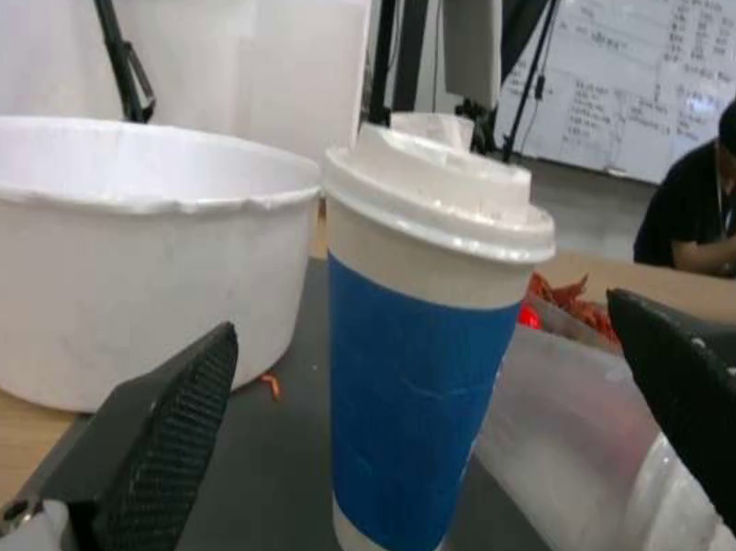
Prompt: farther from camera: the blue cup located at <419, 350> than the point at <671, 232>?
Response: no

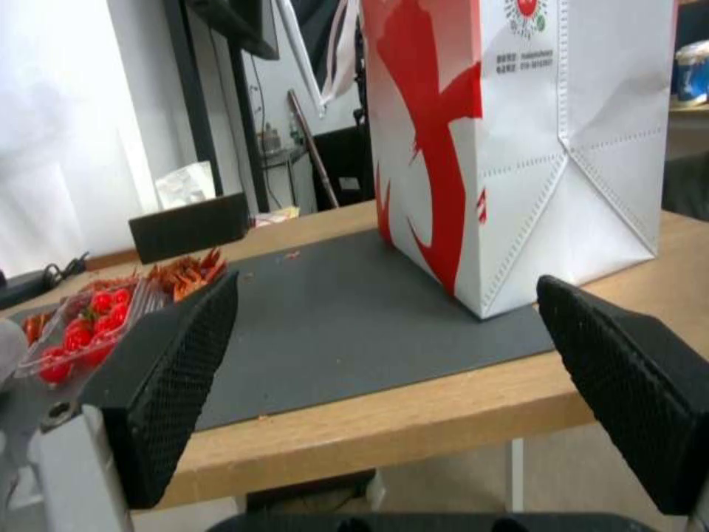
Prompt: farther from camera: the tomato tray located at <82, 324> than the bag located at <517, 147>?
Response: yes

